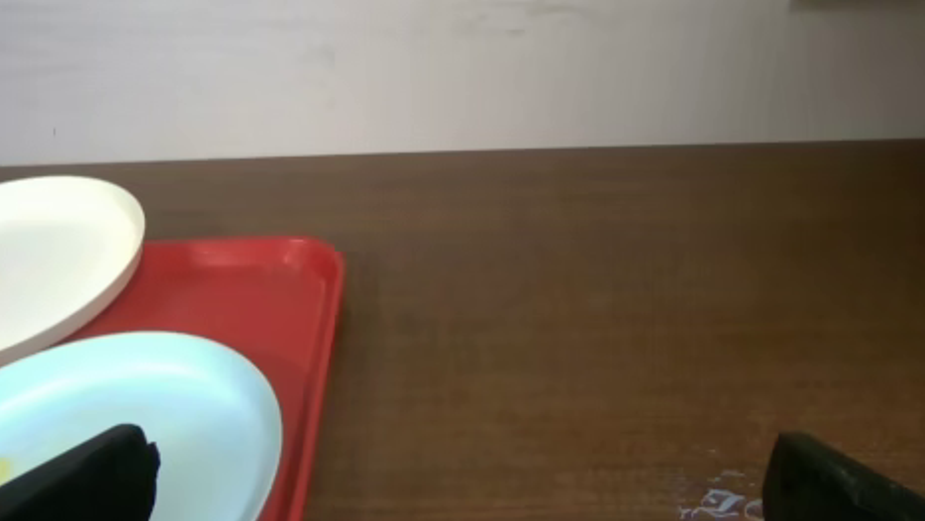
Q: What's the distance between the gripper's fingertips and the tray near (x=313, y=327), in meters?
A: 0.306 m, roughly.
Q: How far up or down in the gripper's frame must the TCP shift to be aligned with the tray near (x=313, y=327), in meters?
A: Go 0.146 m down.
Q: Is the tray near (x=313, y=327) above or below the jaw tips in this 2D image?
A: The tray near (x=313, y=327) appears above the jaw tips in the 2D image.
